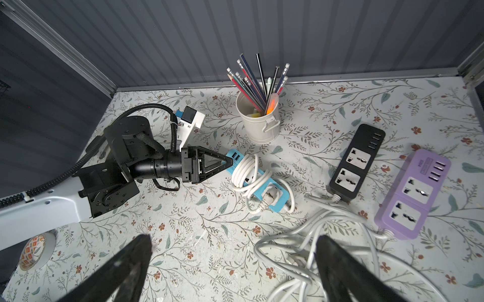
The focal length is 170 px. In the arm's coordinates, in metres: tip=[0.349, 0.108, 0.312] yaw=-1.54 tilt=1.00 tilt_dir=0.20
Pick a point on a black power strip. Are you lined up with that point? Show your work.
Black power strip: pixel (360, 154)
Spot straight below the gripper: (274, 249)
Error right in the picture ≈ 0.192 m
Error up in the picture ≈ 0.157 m
Picture right, in the arm's axes = (cos(yaw), sin(yaw)) = (cos(-1.54), sin(-1.54)) = (0.031, -1.000)
Picture up, in the arm's axes = (-sin(yaw), cos(yaw)) = (1.000, 0.031)
Move = error right × picture right + error up × picture up = 0.192 × (0.031, -1.000) + 0.157 × (1.000, 0.031) = (0.163, -0.187) m
New position = tip + move = (0.349, 0.108) + (0.163, -0.187) = (0.512, -0.079) m
Length of the move = √(0.163² + (-0.187)²) = 0.248 m
Lined up (within 0.02 m)? 0.248 ≥ 0.02, so no
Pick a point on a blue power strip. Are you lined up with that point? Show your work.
Blue power strip: pixel (236, 155)
Spot straight below the gripper: (274, 249)
Error right in the picture ≈ -0.061 m
Error up in the picture ≈ 0.173 m
Picture right, in the arm's axes = (cos(yaw), sin(yaw)) = (cos(-1.54), sin(-1.54)) = (0.031, -1.000)
Picture up, in the arm's axes = (-sin(yaw), cos(yaw)) = (1.000, 0.031)
Move = error right × picture right + error up × picture up = -0.061 × (0.031, -1.000) + 0.173 × (1.000, 0.031) = (0.171, 0.066) m
New position = tip + move = (0.349, 0.108) + (0.171, 0.066) = (0.520, 0.174) m
Length of the move = √(0.171² + 0.066²) = 0.183 m
Lined up (within 0.02 m)? 0.183 ≥ 0.02, so no
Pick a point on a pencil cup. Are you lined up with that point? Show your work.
Pencil cup: pixel (263, 128)
Spot straight below the gripper: (274, 249)
Error right in the picture ≈ 0.006 m (measured parallel to the ground, though from here the point appears left of the landing spot)
Error up in the picture ≈ 0.220 m
Picture right, in the arm's axes = (cos(yaw), sin(yaw)) = (cos(-1.54), sin(-1.54)) = (0.031, -1.000)
Picture up, in the arm's axes = (-sin(yaw), cos(yaw)) = (1.000, 0.031)
Move = error right × picture right + error up × picture up = 0.006 × (0.031, -1.000) + 0.220 × (1.000, 0.031) = (0.220, 0.001) m
New position = tip + move = (0.349, 0.108) + (0.220, 0.001) = (0.569, 0.109) m
Length of the move = √(0.220² + 0.001²) = 0.220 m
Lined up (within 0.02 m)? 0.220 ≥ 0.02, so no
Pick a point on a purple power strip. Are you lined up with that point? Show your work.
Purple power strip: pixel (407, 203)
Spot straight below the gripper: (274, 249)
Error right in the picture ≈ 0.234 m
Error up in the picture ≈ 0.064 m
Picture right, in the arm's axes = (cos(yaw), sin(yaw)) = (cos(-1.54), sin(-1.54)) = (0.031, -1.000)
Picture up, in the arm's axes = (-sin(yaw), cos(yaw)) = (1.000, 0.031)
Move = error right × picture right + error up × picture up = 0.234 × (0.031, -1.000) + 0.064 × (1.000, 0.031) = (0.071, -0.232) m
New position = tip + move = (0.349, 0.108) + (0.071, -0.232) = (0.420, -0.124) m
Length of the move = √(0.071² + (-0.232)²) = 0.243 m
Lined up (within 0.02 m)? 0.243 ≥ 0.02, so no
